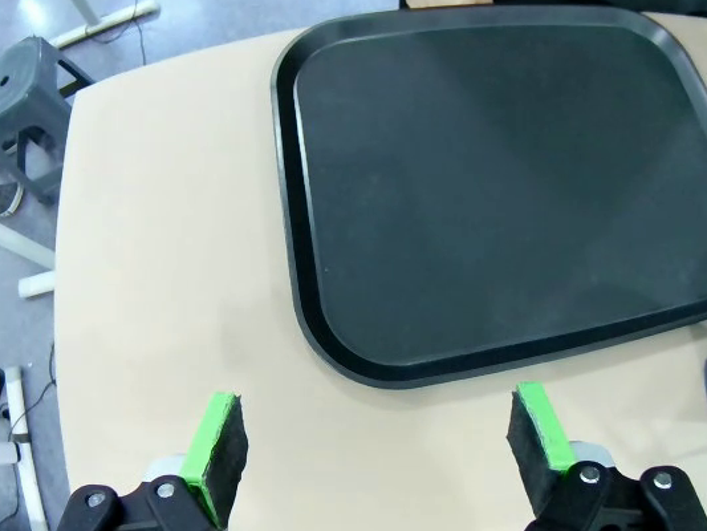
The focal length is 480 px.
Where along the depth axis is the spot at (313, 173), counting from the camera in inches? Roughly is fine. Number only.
12
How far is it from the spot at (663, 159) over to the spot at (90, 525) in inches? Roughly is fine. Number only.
15
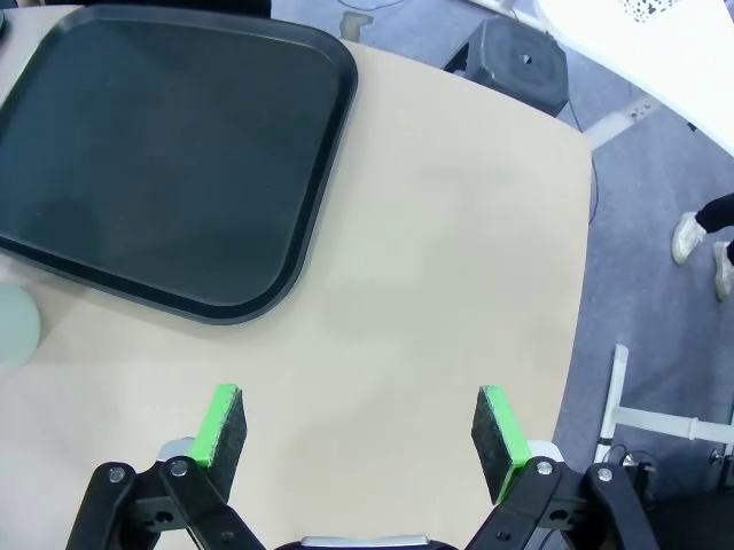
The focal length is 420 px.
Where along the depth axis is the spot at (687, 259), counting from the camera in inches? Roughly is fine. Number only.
55
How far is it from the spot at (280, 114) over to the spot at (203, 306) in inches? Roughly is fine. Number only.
7
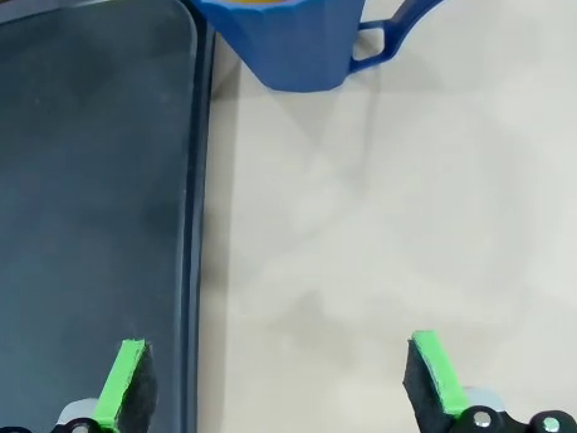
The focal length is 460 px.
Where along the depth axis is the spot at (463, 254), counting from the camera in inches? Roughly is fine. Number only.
9
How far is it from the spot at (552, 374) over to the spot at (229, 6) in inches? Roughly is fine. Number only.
10
